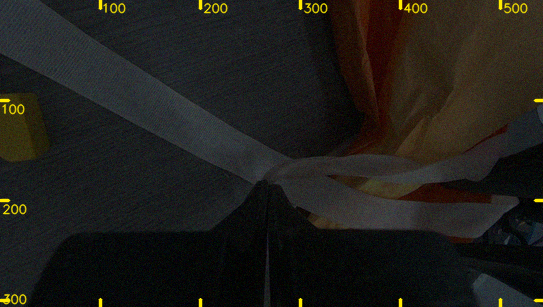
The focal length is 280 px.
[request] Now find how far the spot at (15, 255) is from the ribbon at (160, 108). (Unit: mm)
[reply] Looks like 94 mm.
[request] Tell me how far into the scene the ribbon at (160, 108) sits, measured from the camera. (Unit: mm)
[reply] 145 mm.
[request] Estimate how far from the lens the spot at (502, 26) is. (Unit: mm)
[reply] It's roughly 127 mm from the lens.
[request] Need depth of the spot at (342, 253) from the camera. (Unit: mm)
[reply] Somewhere near 32 mm.
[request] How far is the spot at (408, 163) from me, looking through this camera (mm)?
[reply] Roughly 147 mm.
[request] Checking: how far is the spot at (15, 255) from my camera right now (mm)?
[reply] The camera is 126 mm from the spot at (15, 255).
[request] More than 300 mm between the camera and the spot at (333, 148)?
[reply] nope
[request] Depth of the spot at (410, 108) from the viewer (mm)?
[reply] I'd estimate 152 mm.
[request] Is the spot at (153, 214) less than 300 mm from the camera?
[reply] yep
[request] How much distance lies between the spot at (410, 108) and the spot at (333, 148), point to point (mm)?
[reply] It's about 67 mm.
